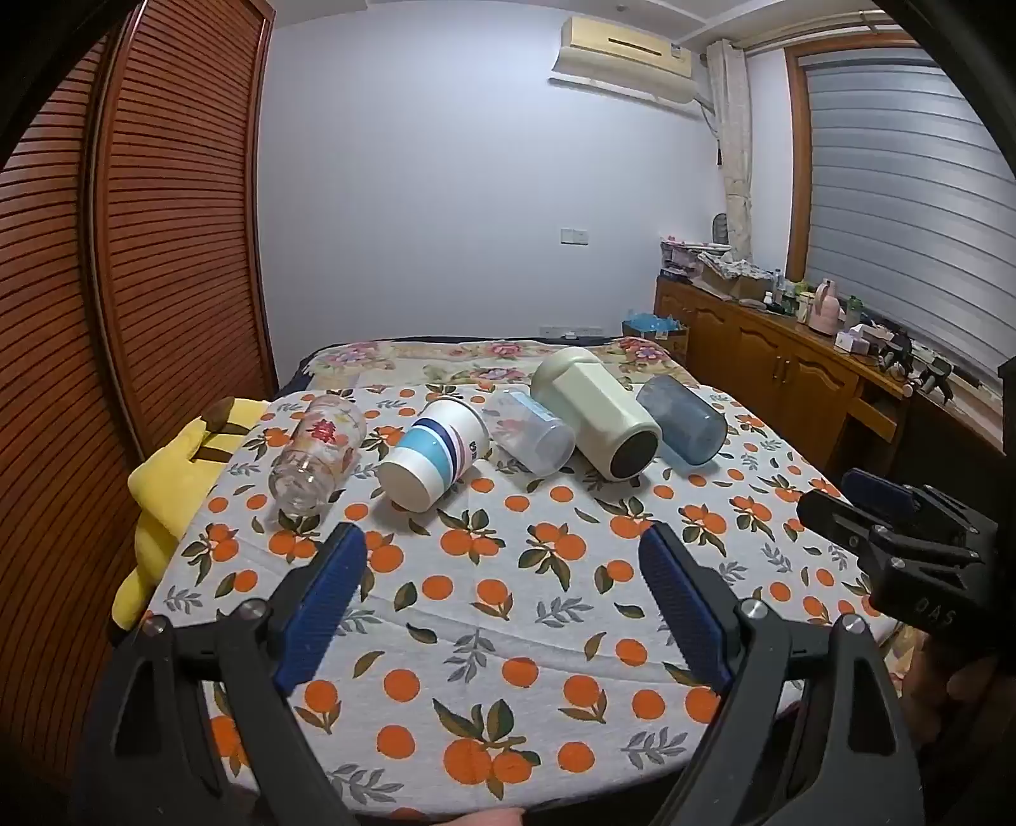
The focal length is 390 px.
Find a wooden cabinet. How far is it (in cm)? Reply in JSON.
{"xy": [781, 362], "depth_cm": 135.4}
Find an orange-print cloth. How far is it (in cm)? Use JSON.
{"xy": [495, 610], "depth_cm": 23.1}
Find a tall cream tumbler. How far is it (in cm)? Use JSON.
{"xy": [597, 413], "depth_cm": 34.4}
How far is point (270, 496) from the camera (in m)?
0.30
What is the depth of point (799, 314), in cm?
143.9
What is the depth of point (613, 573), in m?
0.26
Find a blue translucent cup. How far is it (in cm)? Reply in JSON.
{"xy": [682, 419], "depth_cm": 37.6}
